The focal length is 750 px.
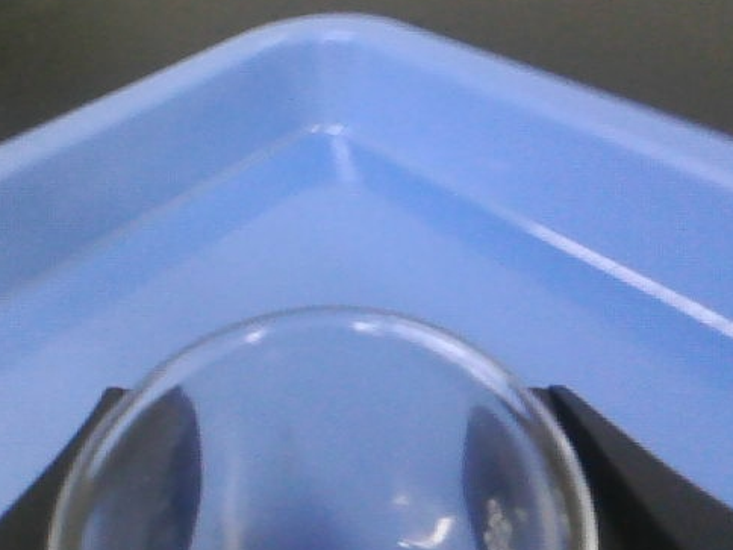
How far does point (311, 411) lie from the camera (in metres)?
0.114

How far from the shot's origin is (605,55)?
27.7 cm

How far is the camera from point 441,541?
0.117 m

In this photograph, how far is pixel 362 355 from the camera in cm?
11.0

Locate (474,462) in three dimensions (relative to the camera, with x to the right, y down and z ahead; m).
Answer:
(0.015, 0.026, 0.106)

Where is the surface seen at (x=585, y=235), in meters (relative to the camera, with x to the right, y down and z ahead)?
(0.058, -0.011, 0.203)

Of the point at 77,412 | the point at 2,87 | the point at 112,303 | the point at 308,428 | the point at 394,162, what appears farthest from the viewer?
the point at 2,87

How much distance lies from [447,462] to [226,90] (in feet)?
0.463

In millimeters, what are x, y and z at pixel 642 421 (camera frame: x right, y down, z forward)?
(57, 30, 160)

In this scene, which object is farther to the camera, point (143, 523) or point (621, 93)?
point (621, 93)

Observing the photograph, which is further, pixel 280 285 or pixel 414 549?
pixel 280 285

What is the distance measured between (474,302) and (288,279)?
49mm

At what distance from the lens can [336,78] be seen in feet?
0.725

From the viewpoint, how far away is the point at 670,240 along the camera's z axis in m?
0.191

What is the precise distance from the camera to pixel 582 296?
18.6 cm

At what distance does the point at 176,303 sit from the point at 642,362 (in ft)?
0.372

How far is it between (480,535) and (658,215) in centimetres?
11.4

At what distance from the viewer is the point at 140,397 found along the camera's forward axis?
0.095m

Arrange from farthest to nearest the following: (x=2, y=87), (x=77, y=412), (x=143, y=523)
(x=2, y=87) > (x=77, y=412) > (x=143, y=523)

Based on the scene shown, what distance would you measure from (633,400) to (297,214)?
0.338ft

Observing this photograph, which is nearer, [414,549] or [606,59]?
[414,549]

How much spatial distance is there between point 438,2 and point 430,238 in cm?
16.1

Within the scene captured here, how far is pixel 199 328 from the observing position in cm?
18.8
